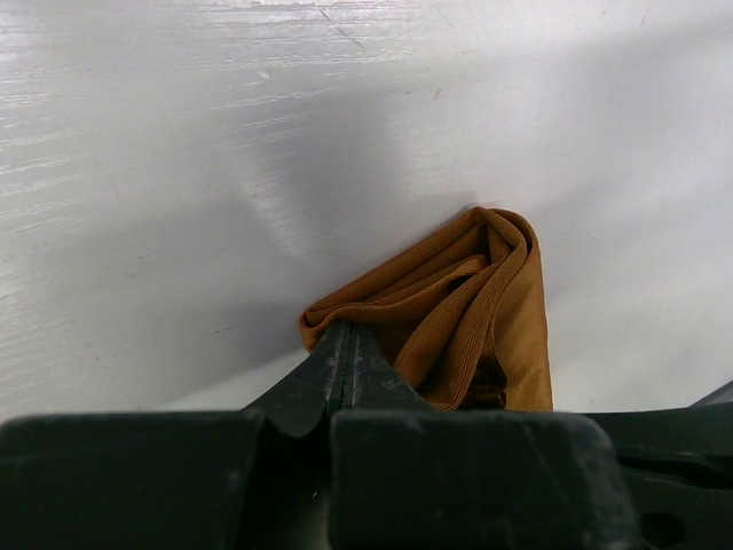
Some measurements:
From where this photo was taken, how far away is pixel (174, 322) in cm?
12.6 centimeters from the camera.
Checking: how far is pixel (485, 257) from my camera right now in cm?
15.6 centimeters, roughly.
i need the depth for pixel (404, 101)
Report lengths in cm.
Roughly 12.7 centimeters from the viewpoint.
Estimate how far from the lens pixel (408, 109) is. Report lengths in cm.
That's 12.9 centimeters.
I'm checking: pixel (96, 391) further than 6.8 centimeters from the camera? Yes or no?
Yes
Is the gap between the camera and pixel (284, 224) smaller than 9 centimeters? Yes or no?
No
How much distance separates the camera from pixel (308, 68) in cm?
Looks like 11.1 centimeters.
